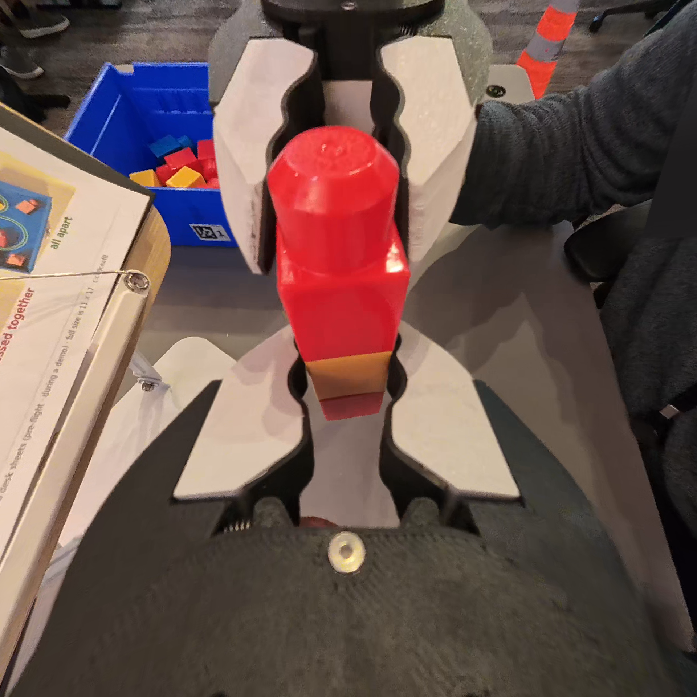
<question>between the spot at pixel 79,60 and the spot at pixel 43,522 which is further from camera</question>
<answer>spot at pixel 79,60</answer>
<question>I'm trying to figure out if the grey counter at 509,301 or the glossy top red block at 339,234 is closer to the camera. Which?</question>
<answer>glossy top red block</answer>
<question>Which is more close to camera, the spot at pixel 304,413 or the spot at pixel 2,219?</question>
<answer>spot at pixel 304,413</answer>
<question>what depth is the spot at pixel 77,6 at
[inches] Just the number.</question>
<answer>78.8</answer>
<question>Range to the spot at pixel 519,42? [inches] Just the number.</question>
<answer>72.3</answer>
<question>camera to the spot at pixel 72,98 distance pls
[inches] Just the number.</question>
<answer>65.4</answer>
